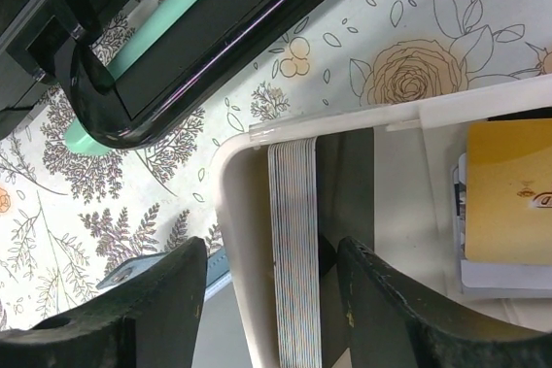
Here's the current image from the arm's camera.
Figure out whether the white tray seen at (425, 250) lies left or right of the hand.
right
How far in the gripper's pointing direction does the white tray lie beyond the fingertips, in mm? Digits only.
16
